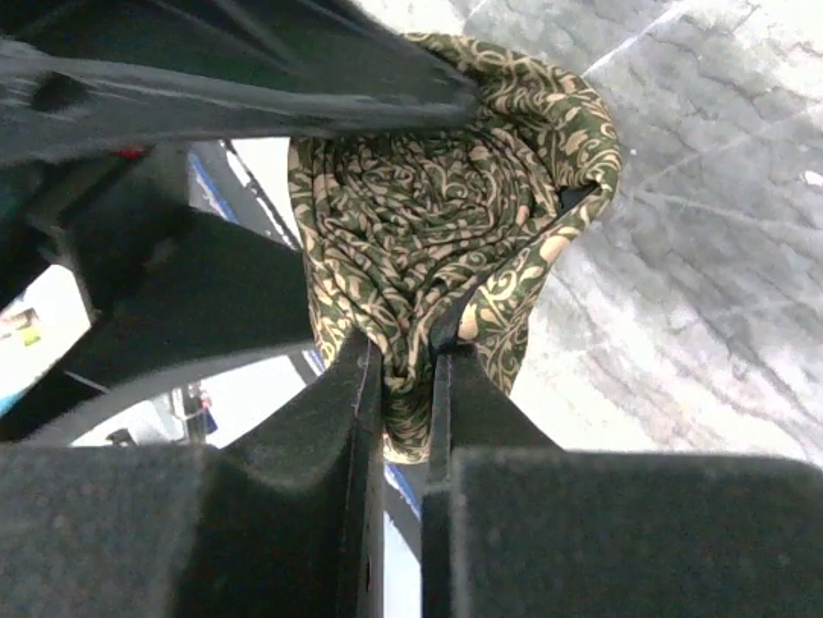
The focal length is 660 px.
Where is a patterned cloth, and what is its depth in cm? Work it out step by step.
Location: (434, 222)
Opposite edges: (289, 164), (536, 296)
Span in pixels = sqrt((536 - 289)^2 + (296 - 164)^2) = 280 px
Real span ≈ 5.8 cm
Depth = focal length * real span / span in pixels = 660 * 5.8 / 280 = 13.7 cm
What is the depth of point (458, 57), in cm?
14.4
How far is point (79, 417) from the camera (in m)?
0.185
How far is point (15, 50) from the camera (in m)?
0.104
